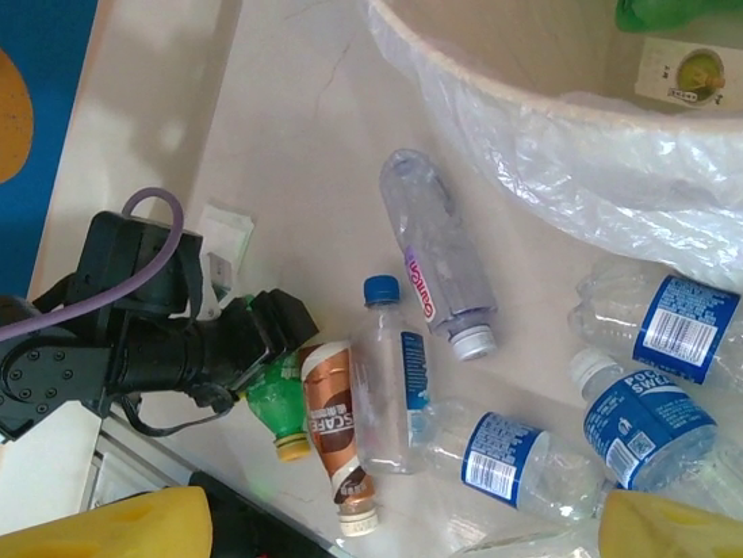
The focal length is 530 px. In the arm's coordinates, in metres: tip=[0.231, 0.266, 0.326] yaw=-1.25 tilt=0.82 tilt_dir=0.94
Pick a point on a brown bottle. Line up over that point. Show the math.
Brown bottle: pixel (333, 434)
Where the gripper would land: (636, 448)
Error right in the picture ≈ -0.233 m
Error up in the picture ≈ 0.004 m
Picture right, in the arm's axes = (cos(yaw), sin(yaw)) = (cos(-1.25), sin(-1.25)) = (0.315, -0.949)
Picture up, in the arm's axes = (-sin(yaw), cos(yaw)) = (0.949, 0.315)
Move = error right × picture right + error up × picture up = -0.233 × (0.315, -0.949) + 0.004 × (0.949, 0.315) = (-0.070, 0.222) m
Goal = tip + move = (0.231, 0.266) + (-0.070, 0.222) = (0.161, 0.488) m
Length of the move = √((-0.070)² + 0.222²) = 0.233 m
Lined up already (within 0.02 m)? 0.233 ≥ 0.02, so no
